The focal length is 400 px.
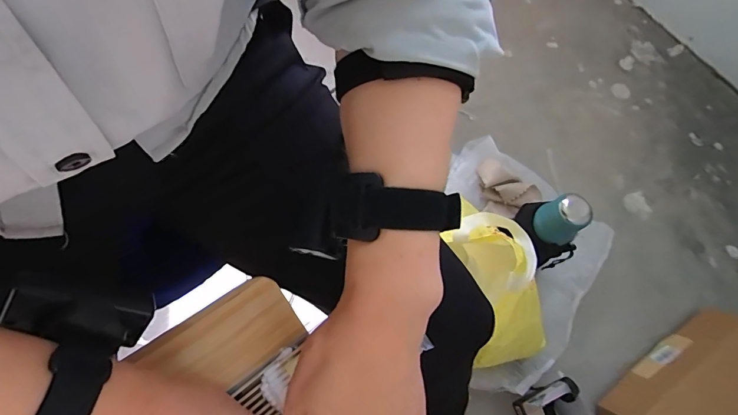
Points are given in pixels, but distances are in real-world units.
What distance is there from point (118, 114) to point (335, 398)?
0.538 feet

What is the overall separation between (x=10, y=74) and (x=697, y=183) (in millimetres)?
1381

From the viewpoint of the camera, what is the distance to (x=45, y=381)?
187 millimetres

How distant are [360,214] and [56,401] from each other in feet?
0.55

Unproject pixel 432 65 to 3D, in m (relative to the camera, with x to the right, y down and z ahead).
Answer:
(0.033, -0.072, 0.204)

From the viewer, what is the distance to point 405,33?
0.663 feet

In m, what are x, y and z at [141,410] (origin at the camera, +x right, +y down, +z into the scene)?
(-0.121, 0.108, 0.213)

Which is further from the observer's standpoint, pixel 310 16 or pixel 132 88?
pixel 310 16

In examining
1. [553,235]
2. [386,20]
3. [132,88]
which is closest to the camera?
[132,88]

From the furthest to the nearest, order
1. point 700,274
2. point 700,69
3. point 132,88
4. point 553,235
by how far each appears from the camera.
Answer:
point 700,69 > point 700,274 > point 553,235 > point 132,88

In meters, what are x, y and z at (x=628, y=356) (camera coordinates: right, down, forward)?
(0.559, 0.321, 0.865)

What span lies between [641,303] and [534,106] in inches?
22.33

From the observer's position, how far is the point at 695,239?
103.8cm

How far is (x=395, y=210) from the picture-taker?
8.11 inches

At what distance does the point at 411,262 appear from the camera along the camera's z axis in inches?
8.16

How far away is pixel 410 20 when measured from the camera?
0.664 feet

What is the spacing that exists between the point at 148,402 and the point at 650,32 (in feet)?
5.31

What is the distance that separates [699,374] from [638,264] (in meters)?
0.25

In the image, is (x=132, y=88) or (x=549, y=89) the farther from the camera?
(x=549, y=89)

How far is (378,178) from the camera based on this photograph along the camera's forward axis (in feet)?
0.68

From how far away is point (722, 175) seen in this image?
1.11 meters

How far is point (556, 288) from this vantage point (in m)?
0.86
